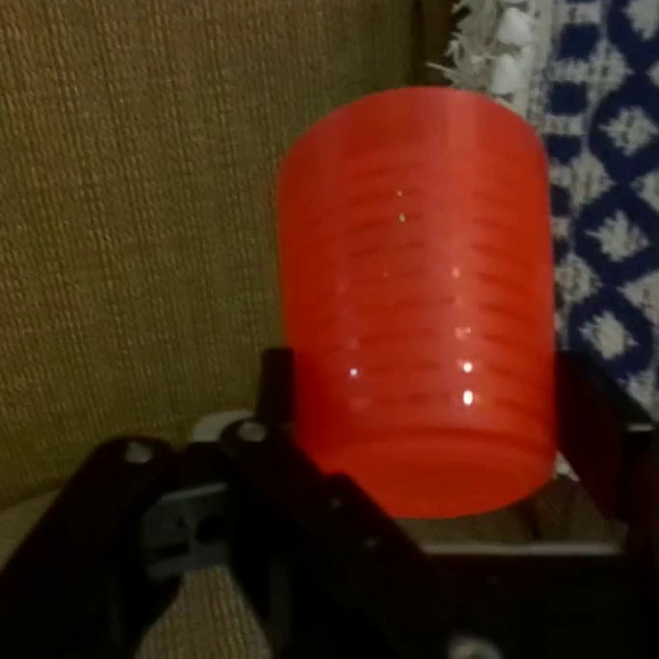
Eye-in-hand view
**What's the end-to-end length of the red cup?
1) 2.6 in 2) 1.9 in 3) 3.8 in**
3

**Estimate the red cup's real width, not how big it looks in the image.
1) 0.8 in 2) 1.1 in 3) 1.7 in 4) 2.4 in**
4

